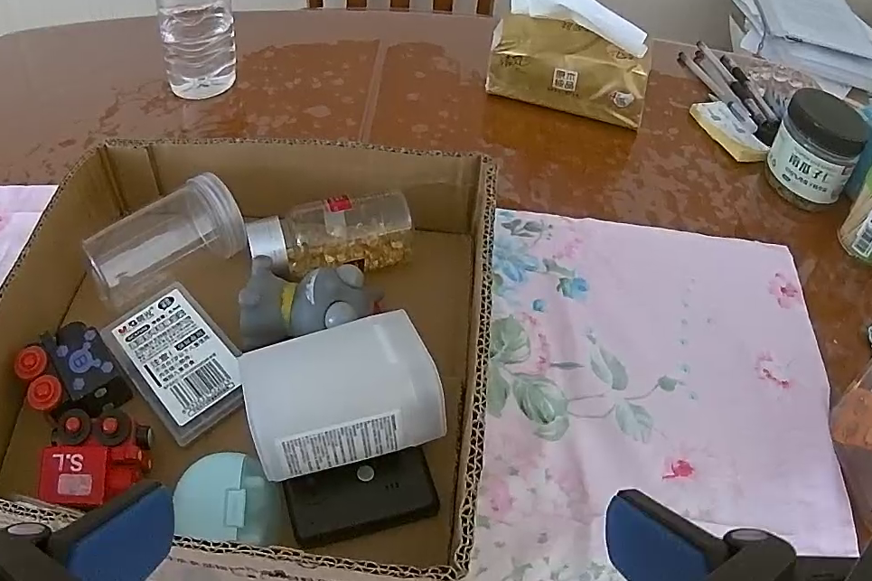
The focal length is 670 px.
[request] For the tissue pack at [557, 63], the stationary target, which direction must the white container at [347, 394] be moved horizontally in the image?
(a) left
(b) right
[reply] b
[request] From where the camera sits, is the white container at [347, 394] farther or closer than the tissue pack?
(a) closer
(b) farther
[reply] a
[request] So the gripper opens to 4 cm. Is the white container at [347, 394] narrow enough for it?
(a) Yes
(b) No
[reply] b
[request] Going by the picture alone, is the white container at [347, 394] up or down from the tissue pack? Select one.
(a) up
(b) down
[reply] b
